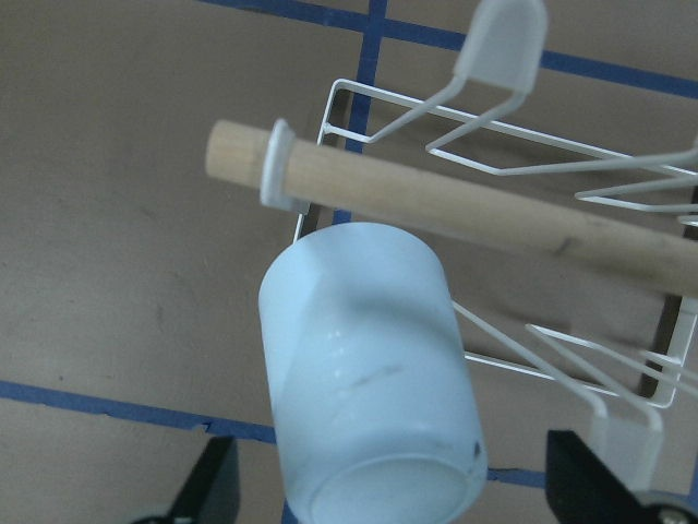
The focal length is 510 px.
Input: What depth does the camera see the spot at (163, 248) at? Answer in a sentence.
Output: It's 29 cm away.
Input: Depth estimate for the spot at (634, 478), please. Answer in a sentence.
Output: The spot at (634, 478) sits about 14 cm away.
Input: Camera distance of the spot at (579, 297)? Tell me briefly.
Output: 29 cm from the camera.
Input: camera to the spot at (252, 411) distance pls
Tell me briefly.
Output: Around 29 cm.
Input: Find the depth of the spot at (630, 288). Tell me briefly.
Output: 29 cm.
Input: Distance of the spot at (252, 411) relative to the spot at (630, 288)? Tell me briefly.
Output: Roughly 23 cm.
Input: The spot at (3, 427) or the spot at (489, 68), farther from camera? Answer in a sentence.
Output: The spot at (3, 427) is more distant.
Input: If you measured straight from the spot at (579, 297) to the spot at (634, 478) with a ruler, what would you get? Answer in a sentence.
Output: It's about 17 cm.
